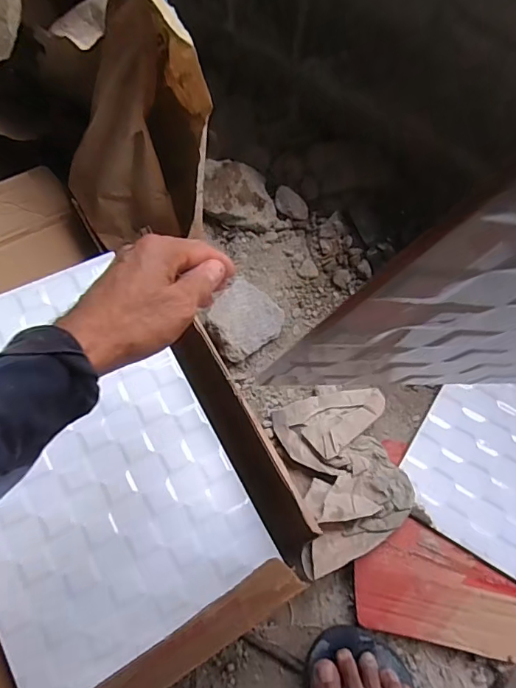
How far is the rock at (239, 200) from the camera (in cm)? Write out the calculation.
Edges: (203, 211), (276, 211)
Physical size ≈ 10.3 cm
Size in pixels = 276 - 203 = 73 px
Focal length ≈ 490 px
Distance from the camera = focal length × physical size / size in pixels = 490 × 10.3 / 73 = 69.1 cm
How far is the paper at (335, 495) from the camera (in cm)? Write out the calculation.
Edges: (323, 386), (361, 557)
Physical size ≈ 19.7 cm
Size in pixels = √((361 - 323)² + (557 - 386)²) = 175 px
Distance from the camera = focal length × physical size / size in pixels = 490 × 19.7 / 175 = 55.2 cm
